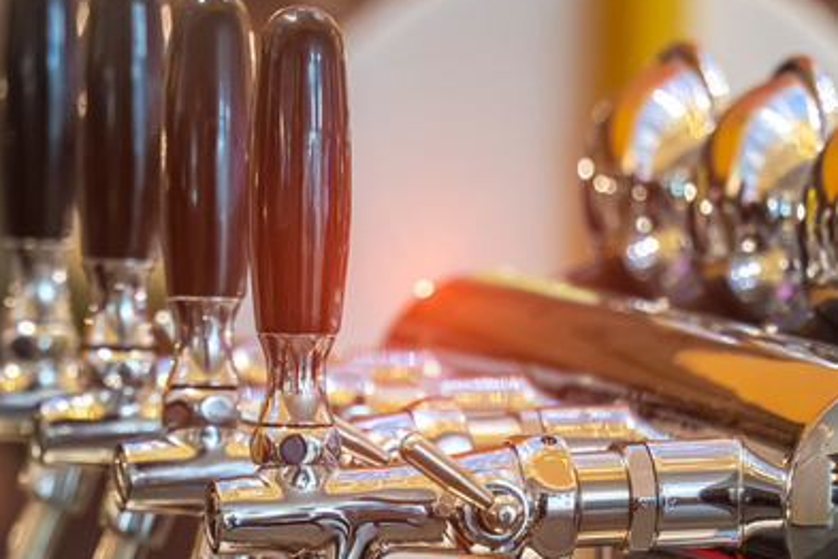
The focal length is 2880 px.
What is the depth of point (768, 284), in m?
0.888
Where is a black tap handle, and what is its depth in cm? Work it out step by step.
Location: (299, 176)
Edge pixels: (299, 333), (303, 9)
Size in the image = √((303 - 299)² + (333 - 9)²) = 324 px
True size ≈ 8.3 cm
Distance = focal length × true size / size in the image = 2880 × 8.3 / 324 = 73.8 cm
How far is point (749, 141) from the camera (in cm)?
87.1
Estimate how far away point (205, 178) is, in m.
0.793
